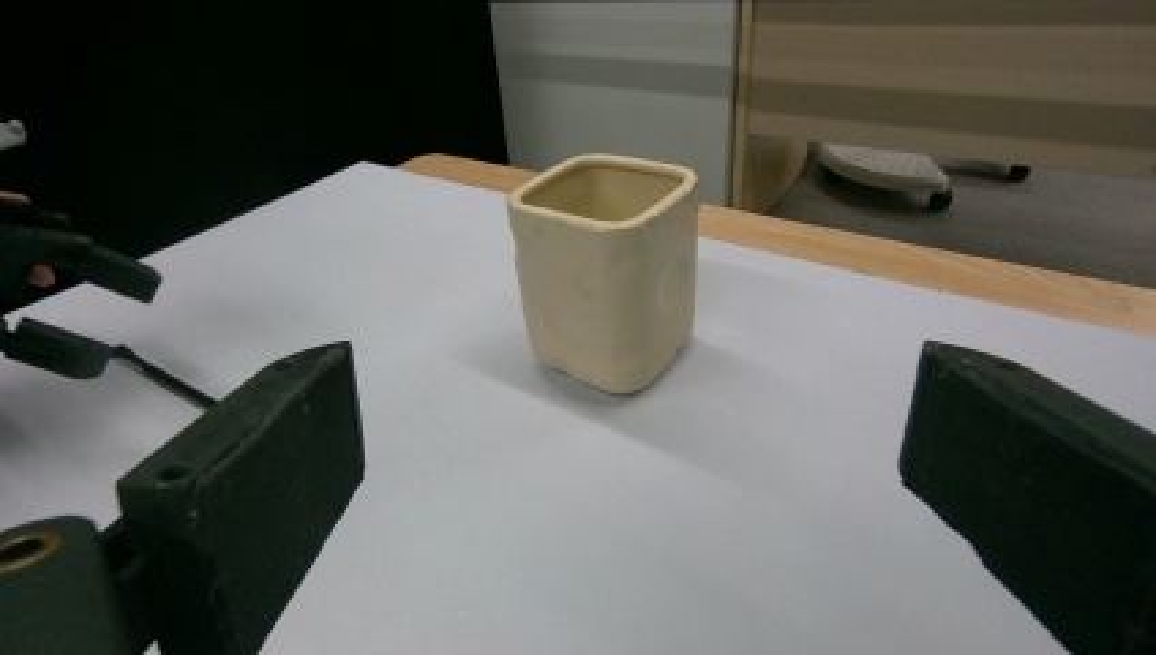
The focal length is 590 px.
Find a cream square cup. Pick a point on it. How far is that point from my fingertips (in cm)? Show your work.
Where the fingertips would meet: at (623, 361), depth ≈ 11.2 cm
Cream square cup: at (636, 195), depth ≈ 33.6 cm
Ahead = object depth - fingertip depth = 33.6 - 11.2 = 22.4 cm
Right of the fingertips ≈ 2.5 cm
Down from the fingertips ≈ -8.1 cm
Distance = √(ahead² + right² + down²) = √(22.4² + 2.5² + (-8.1)²) = 24.0 cm
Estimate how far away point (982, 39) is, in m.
1.138
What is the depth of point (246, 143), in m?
1.186
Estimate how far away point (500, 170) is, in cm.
68.5
